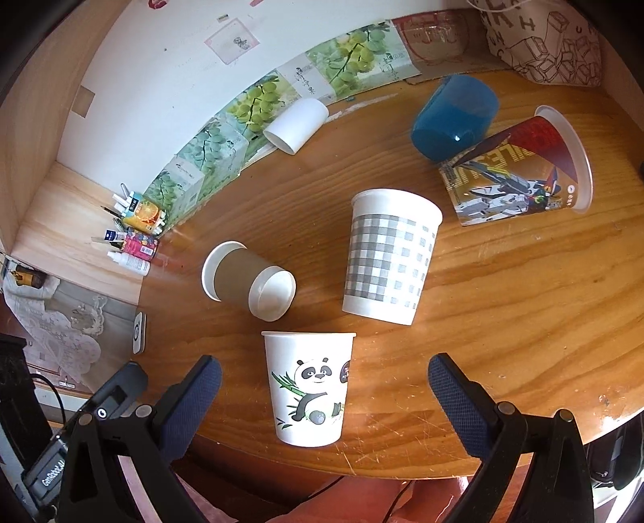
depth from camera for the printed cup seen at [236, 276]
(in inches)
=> It's 8.8 in away.
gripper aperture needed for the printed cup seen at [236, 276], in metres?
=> Around 0.052 m across.
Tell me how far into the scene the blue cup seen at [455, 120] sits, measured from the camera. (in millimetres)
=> 161 mm or so.
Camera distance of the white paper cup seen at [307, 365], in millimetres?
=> Depth: 150 mm.
